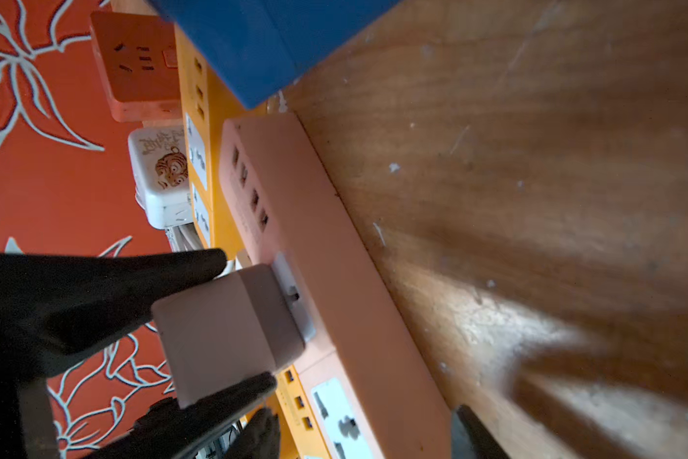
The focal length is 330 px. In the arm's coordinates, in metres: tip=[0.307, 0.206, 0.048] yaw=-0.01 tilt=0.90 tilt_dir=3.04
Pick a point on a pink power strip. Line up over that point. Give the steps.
Pink power strip: pixel (370, 389)
Spot straight below the gripper: (444, 367)
Offset right in the image ~ -0.010 m
Offset up in the image ~ -0.002 m
Image right, in the arm's axes = (cos(yaw), sin(yaw)) = (cos(-0.01), sin(-0.01)) = (1.000, -0.010)
Image up, in the arm's axes = (-sin(yaw), cos(yaw)) = (0.010, 1.000)
Move = offset right * image right + offset up * image up = -0.010 * (1.000, -0.010) + (-0.002) * (0.010, 1.000) = (-0.010, -0.002) m
New position = tip + move = (0.307, 0.206) + (-0.010, -0.002) = (0.297, 0.204) m
Distance to move = sqrt((-0.010)**2 + (-0.002)**2) = 0.010 m
Lined up before the move (within 0.02 m)? 0.010 < 0.02, so yes
